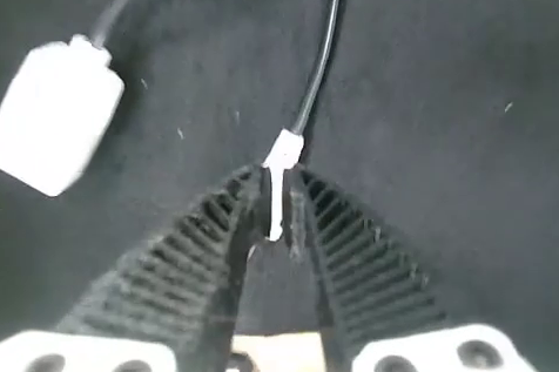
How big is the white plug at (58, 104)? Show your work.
Real size ≈ 5.4 cm
Opposite edges: (19, 179), (91, 44)
Apparent size = √((91 - 19)² + (179 - 44)²) = 153 px
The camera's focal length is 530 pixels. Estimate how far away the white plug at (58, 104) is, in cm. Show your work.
Depth = focal length × real size / apparent size = 530 × 5.4 / 153 = 18.7 cm
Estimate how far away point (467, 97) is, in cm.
20.1
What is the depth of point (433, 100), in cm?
20.2
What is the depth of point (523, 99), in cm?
20.1
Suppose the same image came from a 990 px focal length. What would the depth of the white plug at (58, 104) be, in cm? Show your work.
Depth = focal length × real size / apparent size = 990 × 5.4 / 153 = 34.9 cm
